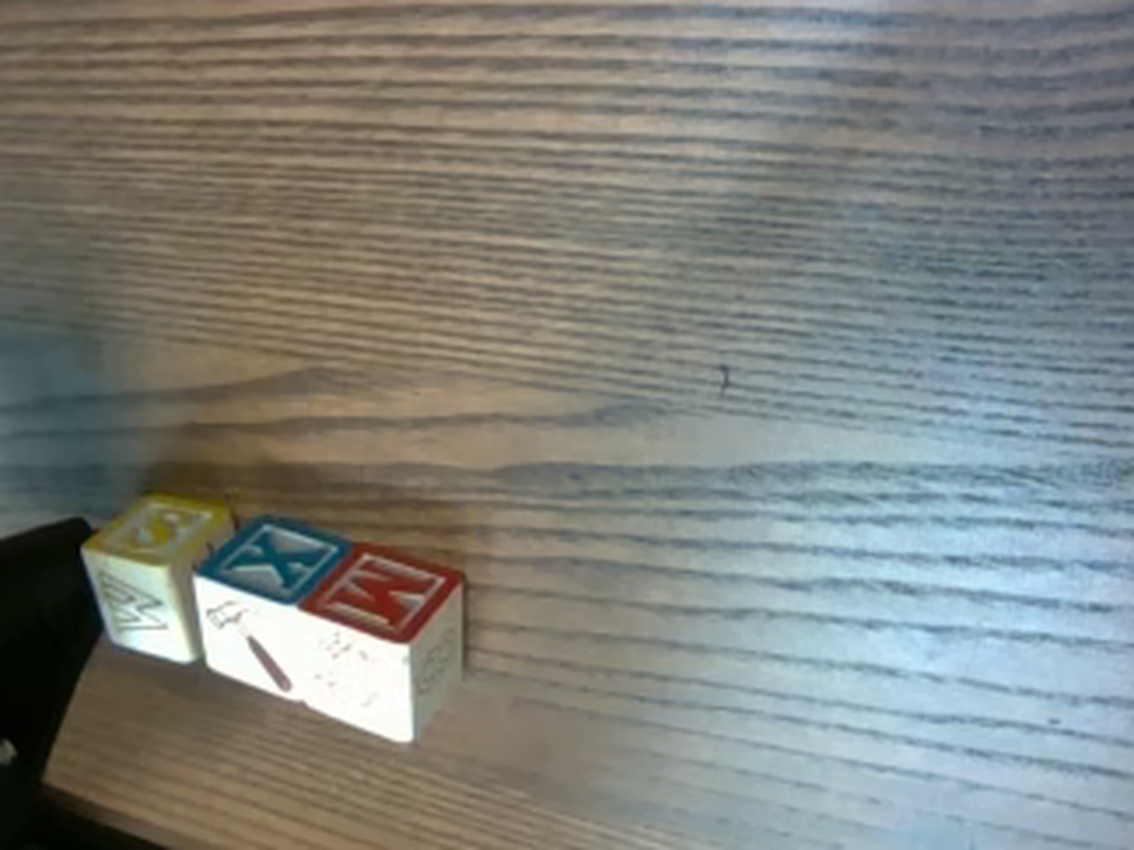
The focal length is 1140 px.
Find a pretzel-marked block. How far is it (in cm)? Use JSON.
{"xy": [166, 533], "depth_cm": 29.1}
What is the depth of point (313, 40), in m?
0.216
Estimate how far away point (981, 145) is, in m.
0.170
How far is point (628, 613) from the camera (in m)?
0.252
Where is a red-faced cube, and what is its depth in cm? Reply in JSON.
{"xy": [386, 610], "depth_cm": 25.8}
